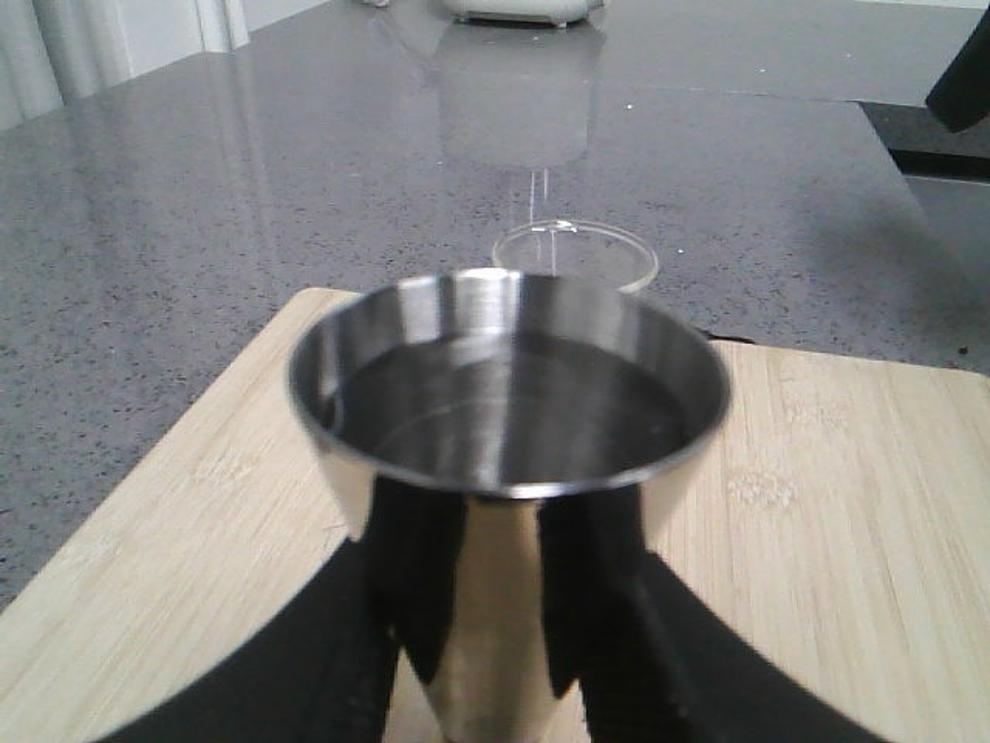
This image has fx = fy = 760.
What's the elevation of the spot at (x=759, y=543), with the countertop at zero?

1.8 centimeters

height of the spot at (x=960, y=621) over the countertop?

1.9 centimeters

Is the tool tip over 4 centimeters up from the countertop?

yes

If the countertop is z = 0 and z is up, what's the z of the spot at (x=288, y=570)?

1.8 centimeters

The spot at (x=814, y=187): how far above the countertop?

0.0 centimeters

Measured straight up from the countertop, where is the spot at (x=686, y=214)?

0.0 centimeters

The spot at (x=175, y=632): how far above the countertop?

1.8 centimeters

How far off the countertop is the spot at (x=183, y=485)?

1.8 centimeters

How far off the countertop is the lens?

18.0 centimeters

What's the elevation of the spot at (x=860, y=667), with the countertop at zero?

1.8 centimeters

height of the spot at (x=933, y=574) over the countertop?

1.9 centimeters

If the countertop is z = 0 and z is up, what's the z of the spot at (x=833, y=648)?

1.8 centimeters

